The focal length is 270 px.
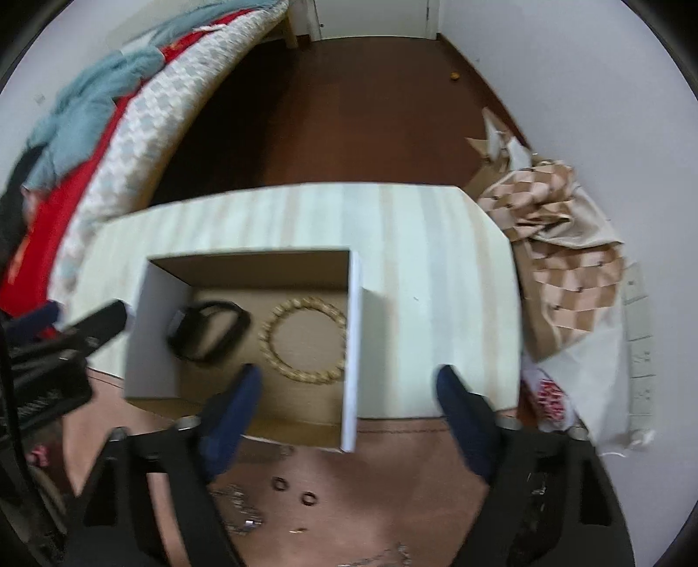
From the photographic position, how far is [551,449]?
0.177 ft

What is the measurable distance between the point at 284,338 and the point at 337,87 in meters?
1.286

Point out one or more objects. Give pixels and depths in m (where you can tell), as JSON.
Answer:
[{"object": "beaded bracelet", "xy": [305, 340]}, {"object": "black watch band", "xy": [208, 331]}, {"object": "open cardboard box", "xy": [354, 331], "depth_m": 0.144}, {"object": "silver chain", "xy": [240, 506]}]

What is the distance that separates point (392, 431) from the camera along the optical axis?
7.35 inches

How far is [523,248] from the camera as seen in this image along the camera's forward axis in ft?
1.430

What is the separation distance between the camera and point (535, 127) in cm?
63.6

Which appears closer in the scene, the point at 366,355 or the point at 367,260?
the point at 366,355

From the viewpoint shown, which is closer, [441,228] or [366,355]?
[366,355]

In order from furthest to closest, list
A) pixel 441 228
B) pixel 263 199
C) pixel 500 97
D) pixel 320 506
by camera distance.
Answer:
pixel 500 97
pixel 263 199
pixel 441 228
pixel 320 506

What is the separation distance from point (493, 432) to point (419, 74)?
156.3cm

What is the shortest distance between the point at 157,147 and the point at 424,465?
65.9 cm

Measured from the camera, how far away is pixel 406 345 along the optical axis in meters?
0.206

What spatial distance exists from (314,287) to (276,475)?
0.163 m

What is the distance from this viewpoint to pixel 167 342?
0.195 metres

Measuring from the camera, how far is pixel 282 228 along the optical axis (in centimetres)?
24.7

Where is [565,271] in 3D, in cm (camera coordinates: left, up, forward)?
(-47.5, 5.4, 44.1)

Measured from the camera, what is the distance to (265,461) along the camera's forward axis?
0.186 m

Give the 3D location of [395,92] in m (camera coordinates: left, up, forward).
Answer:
(-0.219, 0.928, 0.951)
